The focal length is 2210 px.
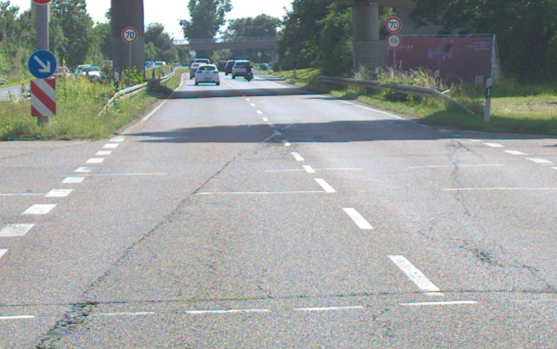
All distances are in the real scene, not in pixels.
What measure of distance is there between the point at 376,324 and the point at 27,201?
11856mm

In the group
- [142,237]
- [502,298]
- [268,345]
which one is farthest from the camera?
[142,237]

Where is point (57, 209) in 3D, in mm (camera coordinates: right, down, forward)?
(-2332, 363, 23343)

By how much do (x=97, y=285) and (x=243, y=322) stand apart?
2402 millimetres

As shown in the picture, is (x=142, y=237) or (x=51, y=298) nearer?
(x=51, y=298)

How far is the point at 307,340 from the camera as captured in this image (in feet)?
40.2

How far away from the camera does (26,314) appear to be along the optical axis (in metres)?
13.4

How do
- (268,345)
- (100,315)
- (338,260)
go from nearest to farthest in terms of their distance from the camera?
(268,345) → (100,315) → (338,260)

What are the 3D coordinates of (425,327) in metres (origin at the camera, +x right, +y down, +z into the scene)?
(0.85, 0.88, 12.88)

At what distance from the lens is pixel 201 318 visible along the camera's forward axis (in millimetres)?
13260

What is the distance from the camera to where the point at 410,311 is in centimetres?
1366

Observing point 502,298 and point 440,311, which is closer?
point 440,311

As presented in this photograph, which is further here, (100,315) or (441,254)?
(441,254)

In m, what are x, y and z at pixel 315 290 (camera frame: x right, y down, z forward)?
(0.25, 0.77, 14.91)

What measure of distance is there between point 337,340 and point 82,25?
107 feet

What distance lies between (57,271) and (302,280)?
1.98 m

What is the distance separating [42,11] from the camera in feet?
146

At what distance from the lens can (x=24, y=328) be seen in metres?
12.8

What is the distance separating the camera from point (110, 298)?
1436cm

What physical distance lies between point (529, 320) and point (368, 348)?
1.50 metres

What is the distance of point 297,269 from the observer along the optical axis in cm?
1644

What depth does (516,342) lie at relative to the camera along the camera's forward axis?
40.1 feet

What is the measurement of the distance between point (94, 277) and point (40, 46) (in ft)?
95.6
